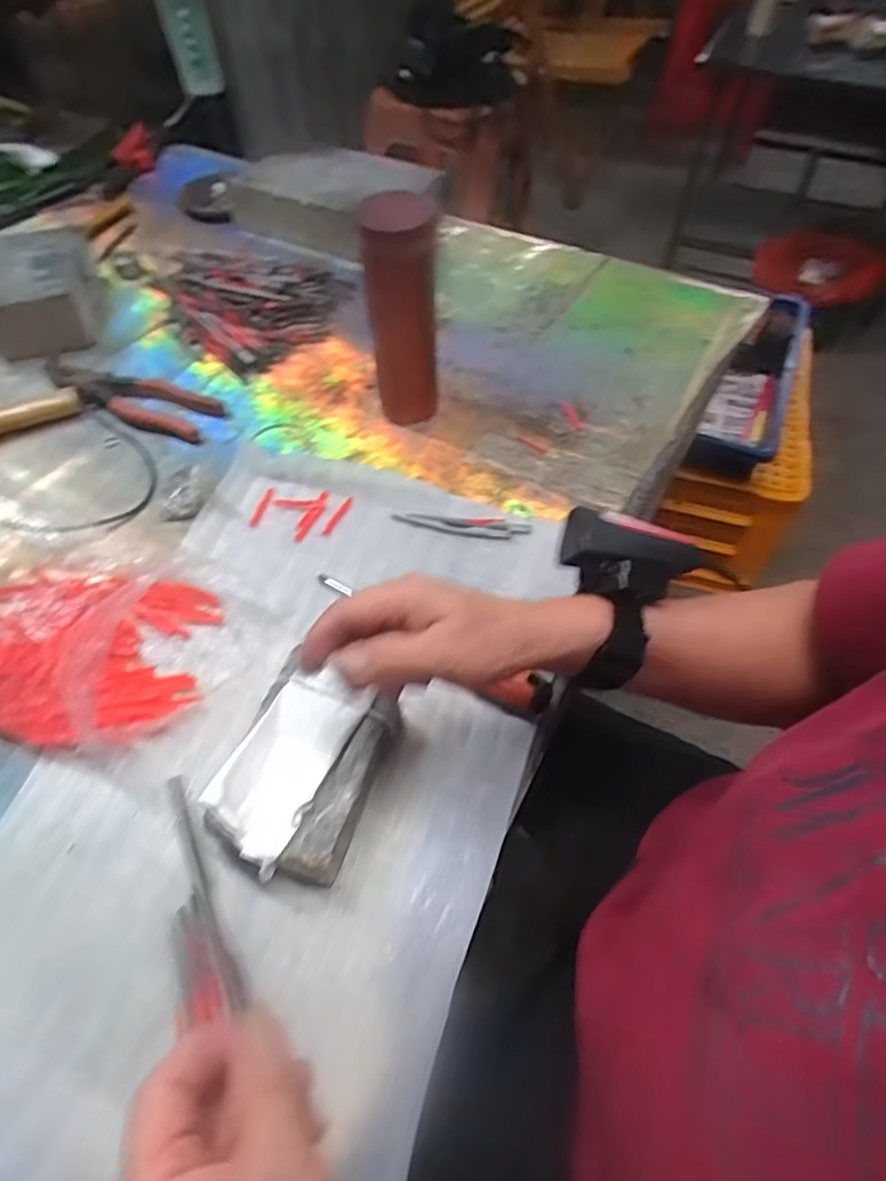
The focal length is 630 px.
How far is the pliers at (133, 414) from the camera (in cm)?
63.0
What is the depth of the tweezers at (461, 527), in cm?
53.0
